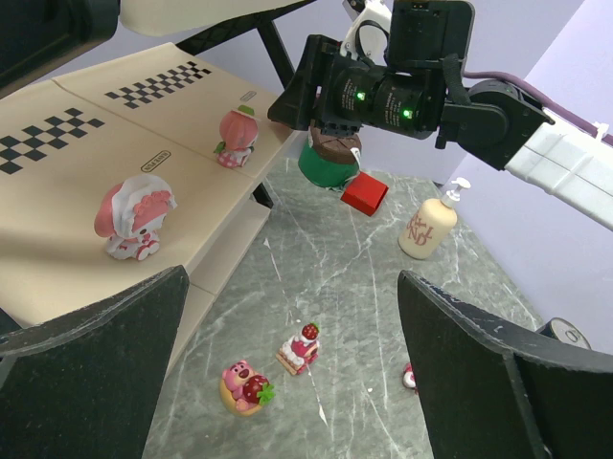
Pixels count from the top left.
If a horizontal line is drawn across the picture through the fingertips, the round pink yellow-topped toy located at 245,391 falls below it.
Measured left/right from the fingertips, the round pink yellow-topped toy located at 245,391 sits 6.2 centimeters to the left.
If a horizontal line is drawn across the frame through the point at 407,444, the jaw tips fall above it.
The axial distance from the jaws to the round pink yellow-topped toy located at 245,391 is 4.8 centimeters.
